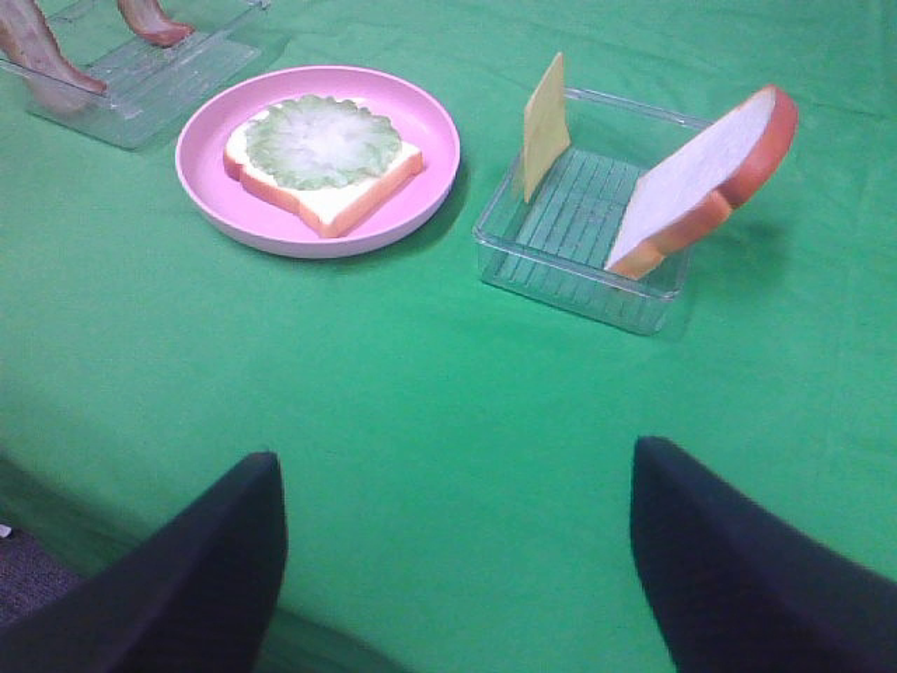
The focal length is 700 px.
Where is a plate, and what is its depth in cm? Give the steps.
Location: (250, 220)
Endpoints: (175, 161), (459, 161)
Size in the image = 459 - 175 = 284 px
Actual size ≈ 20.1 cm
Depth = focal length · actual size / size in the image = 700 · 20.1 / 284 = 49.5 cm
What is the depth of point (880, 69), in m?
0.691
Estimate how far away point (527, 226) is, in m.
0.514
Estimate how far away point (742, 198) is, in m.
0.400
